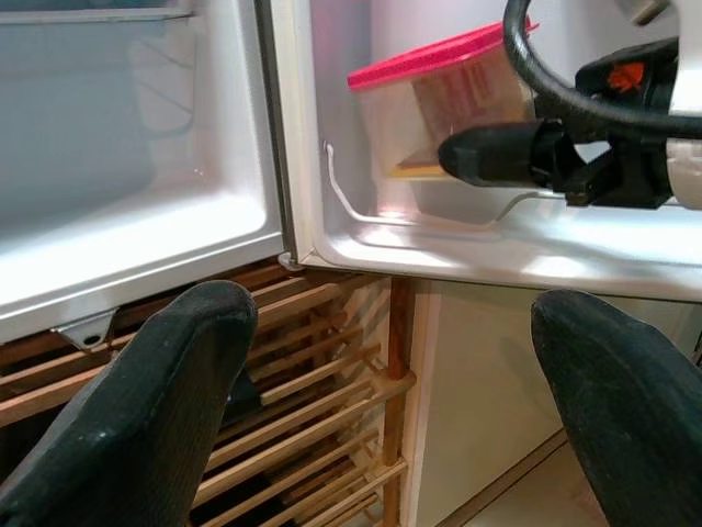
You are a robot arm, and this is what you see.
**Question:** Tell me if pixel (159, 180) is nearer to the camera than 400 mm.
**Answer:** No

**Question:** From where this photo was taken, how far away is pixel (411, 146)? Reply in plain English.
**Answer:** About 258 mm from the camera.

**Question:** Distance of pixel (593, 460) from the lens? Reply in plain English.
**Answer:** 77 mm or so.

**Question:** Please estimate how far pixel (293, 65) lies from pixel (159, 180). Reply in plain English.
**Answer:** It's about 320 mm.

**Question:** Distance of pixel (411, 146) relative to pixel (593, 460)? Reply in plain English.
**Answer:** Roughly 207 mm in a straight line.

